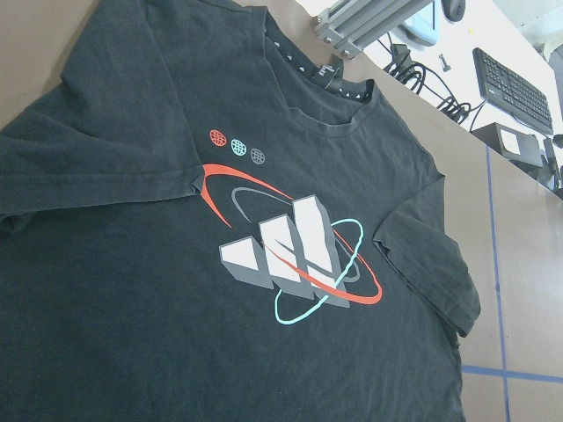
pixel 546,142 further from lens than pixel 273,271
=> yes
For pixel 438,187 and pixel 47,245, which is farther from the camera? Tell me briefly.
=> Probably pixel 438,187.
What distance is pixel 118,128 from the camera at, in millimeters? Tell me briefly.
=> Looks like 331 millimeters.
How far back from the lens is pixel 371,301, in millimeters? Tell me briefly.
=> 474 millimeters.
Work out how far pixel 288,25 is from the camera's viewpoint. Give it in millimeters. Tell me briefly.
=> 490 millimeters or so.
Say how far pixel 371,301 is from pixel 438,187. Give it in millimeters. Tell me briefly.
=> Looks like 227 millimeters.
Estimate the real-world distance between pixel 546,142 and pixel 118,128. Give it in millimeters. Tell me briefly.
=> 1232 millimeters
